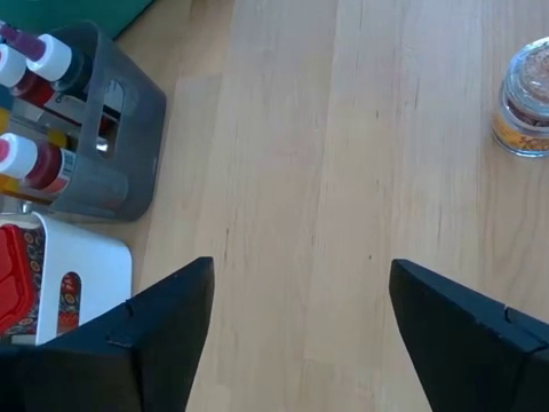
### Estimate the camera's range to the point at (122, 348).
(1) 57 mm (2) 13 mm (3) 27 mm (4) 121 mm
(1)

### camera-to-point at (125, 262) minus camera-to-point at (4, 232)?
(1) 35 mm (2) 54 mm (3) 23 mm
(2)

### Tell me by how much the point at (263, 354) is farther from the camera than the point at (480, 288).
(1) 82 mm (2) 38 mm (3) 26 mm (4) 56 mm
(2)

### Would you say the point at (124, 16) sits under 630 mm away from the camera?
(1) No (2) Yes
(2)

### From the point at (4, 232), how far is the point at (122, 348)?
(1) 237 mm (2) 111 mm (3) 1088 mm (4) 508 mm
(1)

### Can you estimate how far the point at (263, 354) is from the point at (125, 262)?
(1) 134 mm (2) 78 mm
(1)

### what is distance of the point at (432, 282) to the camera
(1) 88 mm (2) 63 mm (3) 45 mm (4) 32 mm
(1)

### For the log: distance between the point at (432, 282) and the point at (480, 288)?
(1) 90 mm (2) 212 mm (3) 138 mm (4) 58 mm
(3)

